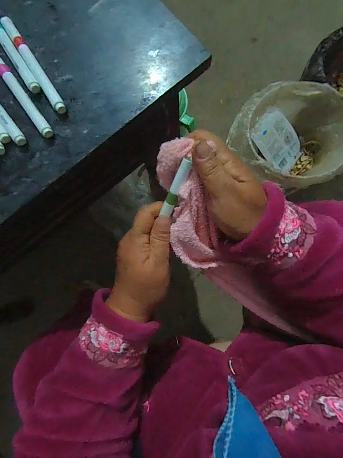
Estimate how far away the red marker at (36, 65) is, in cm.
24.2
